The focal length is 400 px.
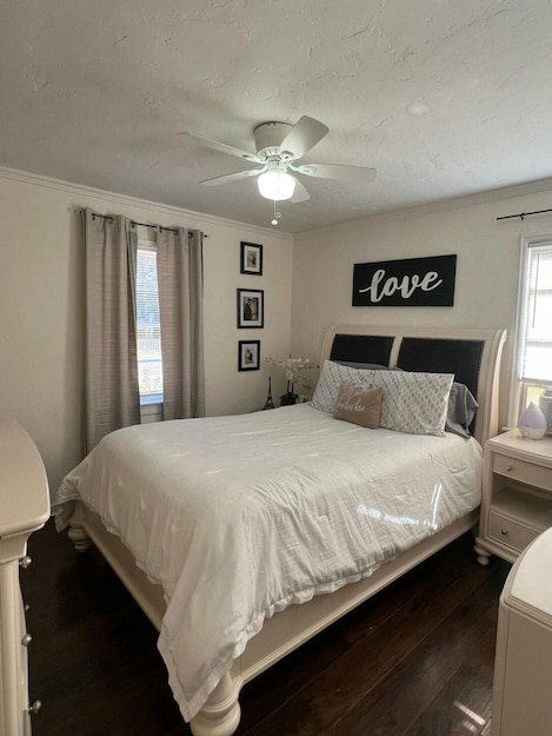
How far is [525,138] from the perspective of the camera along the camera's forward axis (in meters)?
1.89

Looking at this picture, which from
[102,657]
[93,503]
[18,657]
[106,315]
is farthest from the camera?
[106,315]

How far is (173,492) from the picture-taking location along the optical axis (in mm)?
1720

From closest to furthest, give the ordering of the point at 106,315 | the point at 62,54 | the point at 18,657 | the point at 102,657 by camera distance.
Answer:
the point at 18,657
the point at 62,54
the point at 102,657
the point at 106,315

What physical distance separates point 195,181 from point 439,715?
3.18m

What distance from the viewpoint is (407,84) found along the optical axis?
4.98 feet

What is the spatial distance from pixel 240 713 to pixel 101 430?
2.20 m

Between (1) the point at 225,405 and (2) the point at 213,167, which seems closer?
(2) the point at 213,167

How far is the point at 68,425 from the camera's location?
321cm

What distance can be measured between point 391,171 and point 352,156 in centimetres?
35

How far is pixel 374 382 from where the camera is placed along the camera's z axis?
2.93 meters

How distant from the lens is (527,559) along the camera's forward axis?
1.08m

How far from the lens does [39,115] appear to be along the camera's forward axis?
1989 millimetres

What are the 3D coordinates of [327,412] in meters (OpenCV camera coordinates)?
(0.43, 0.35, 3.16)

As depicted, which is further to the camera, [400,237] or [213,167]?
[400,237]

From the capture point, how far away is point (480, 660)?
5.71 ft

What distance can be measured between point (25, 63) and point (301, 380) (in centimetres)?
323

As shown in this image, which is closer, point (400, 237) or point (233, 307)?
point (400, 237)

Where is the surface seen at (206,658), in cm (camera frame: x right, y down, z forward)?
(-22, 95, 135)

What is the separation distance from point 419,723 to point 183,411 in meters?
2.68

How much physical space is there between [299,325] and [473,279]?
196 centimetres

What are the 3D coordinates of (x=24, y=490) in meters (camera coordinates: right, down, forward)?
(-0.69, 0.33, 1.17)

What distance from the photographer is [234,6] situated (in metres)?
1.21
